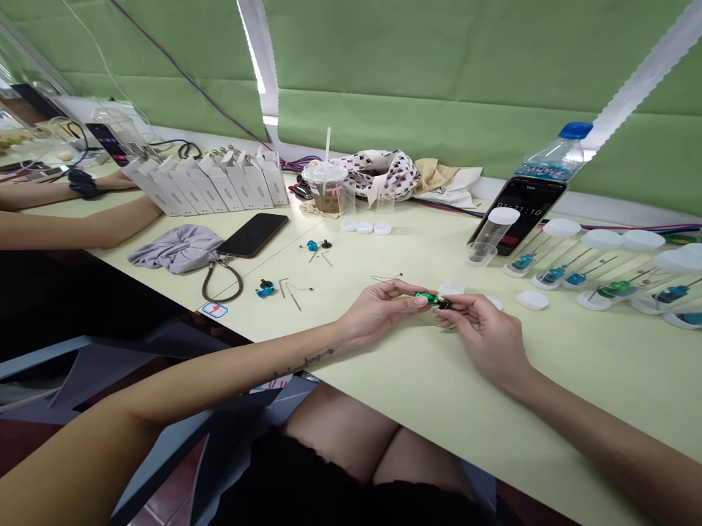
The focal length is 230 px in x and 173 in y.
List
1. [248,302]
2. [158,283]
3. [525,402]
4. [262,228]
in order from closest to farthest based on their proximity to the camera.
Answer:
[525,402] < [248,302] < [158,283] < [262,228]

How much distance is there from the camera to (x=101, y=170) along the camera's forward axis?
0.81m

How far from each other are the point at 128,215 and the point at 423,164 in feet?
2.13

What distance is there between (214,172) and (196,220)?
0.507 feet

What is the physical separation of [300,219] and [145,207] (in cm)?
34.9

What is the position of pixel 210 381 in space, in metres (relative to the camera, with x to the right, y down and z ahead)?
(-0.143, 0.160, 0.238)

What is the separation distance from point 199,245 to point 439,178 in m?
0.51

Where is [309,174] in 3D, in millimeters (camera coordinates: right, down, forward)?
(-81, -232, 462)

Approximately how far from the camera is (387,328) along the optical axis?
0.30 metres

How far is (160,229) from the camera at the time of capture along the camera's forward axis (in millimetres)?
531

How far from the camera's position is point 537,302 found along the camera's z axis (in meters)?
0.33

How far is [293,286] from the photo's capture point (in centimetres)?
37.8

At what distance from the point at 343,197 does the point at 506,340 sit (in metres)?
0.43

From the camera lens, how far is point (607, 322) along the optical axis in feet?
1.00

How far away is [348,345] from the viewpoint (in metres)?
0.27

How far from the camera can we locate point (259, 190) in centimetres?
51.6

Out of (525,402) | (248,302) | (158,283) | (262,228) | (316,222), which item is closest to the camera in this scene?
(525,402)

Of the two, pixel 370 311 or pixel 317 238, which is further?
pixel 317 238

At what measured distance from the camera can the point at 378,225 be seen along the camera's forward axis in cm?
47.1

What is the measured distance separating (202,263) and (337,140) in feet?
1.67

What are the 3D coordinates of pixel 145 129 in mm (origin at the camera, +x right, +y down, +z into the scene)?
(-824, -709, 958)

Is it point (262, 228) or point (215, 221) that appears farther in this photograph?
point (262, 228)

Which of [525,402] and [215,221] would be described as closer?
[525,402]
